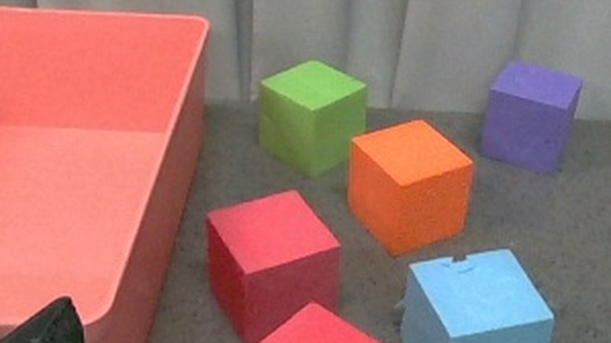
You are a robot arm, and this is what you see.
- If the camera wanted to lean toward the purple cube located at (532, 99), which way would it lean, left or right?
- Right
- To drag the purple cube located at (532, 99) toward the centre of the photo, which way should it be pulled, right or left?
- Left
